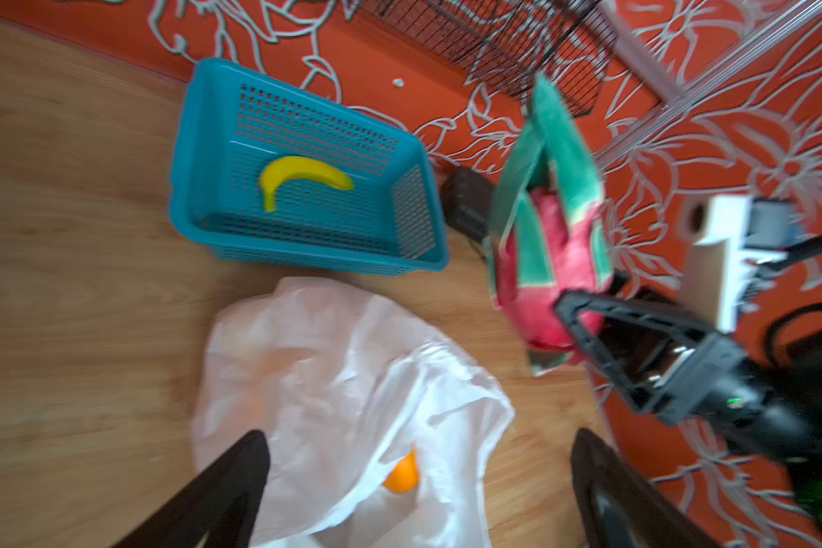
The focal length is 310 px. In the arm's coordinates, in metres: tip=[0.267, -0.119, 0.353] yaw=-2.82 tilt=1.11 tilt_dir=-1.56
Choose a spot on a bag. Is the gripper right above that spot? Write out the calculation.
Bag: pixel (331, 366)
Where the gripper would land: (249, 471)
Gap right in the picture: about 0.032 m
Gap up in the picture: about 0.077 m
Picture right, in the arm's axes = (cos(yaw), sin(yaw)) = (cos(-2.82), sin(-2.82)) = (-0.949, -0.316)
Picture up, in the arm's axes = (-sin(yaw), cos(yaw)) = (0.316, -0.949)
Move = gap right * picture right + gap up * picture up = 0.032 * (-0.949, -0.316) + 0.077 * (0.316, -0.949) = (-0.006, -0.083) m
New position = tip + move = (0.267, -0.119) + (-0.006, -0.083) = (0.261, -0.202) m
Distance to move = sqrt((-0.006)^2 + (-0.083)^2) = 0.083 m
Lined up (within 0.02 m)? 0.083 >= 0.02, so no
